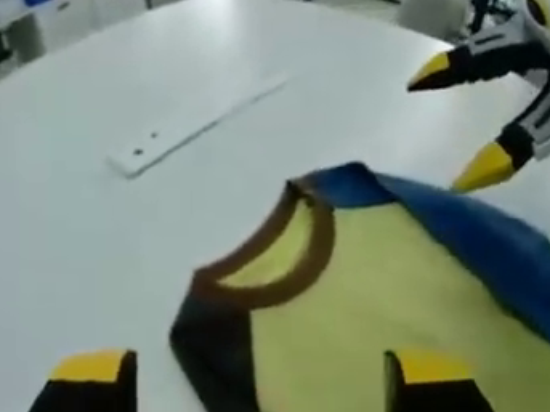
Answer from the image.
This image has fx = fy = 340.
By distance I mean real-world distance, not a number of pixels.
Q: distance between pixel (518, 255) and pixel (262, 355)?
24.0 centimetres
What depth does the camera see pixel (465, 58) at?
23.5 centimetres
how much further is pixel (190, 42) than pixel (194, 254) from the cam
33.5 centimetres
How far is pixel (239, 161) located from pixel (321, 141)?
9.5 centimetres
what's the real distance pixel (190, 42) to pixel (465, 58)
53.1 centimetres
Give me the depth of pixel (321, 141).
37.4 centimetres
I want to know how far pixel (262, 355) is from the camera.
20.8 centimetres
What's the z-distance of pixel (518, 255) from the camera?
24.9 centimetres
